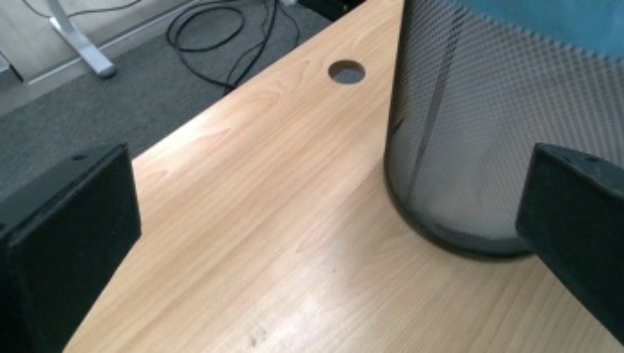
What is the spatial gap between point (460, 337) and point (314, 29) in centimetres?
150.1

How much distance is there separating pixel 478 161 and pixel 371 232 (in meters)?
0.14

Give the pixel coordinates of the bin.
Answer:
(478, 127)

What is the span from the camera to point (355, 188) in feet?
1.33

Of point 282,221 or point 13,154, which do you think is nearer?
point 282,221

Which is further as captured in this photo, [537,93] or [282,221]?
[282,221]

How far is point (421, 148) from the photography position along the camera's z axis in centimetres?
29.6

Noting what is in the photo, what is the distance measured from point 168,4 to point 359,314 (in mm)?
1838

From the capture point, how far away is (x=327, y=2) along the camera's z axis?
1.70 m

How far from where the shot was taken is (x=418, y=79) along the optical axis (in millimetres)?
260

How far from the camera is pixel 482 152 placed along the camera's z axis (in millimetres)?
252

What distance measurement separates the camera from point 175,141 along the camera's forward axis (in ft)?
1.46

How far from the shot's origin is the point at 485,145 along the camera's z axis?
0.807ft

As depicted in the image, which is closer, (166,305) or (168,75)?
(166,305)

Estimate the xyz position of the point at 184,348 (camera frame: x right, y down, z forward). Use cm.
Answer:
(-10.4, 14.0, 31.8)

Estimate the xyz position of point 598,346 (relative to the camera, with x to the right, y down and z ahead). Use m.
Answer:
(0.227, 0.135, 0.315)

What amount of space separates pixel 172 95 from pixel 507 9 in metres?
1.40

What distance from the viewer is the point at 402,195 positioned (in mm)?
365
